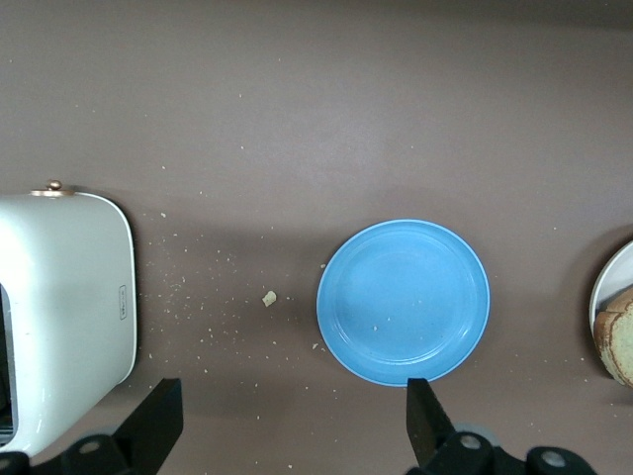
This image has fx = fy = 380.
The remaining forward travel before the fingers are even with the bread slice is 257 millimetres.
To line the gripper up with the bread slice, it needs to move 339 millimetres right.
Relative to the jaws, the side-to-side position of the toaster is 207 millimetres left.
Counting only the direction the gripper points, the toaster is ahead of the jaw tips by 166 millimetres.
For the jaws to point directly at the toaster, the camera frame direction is up.
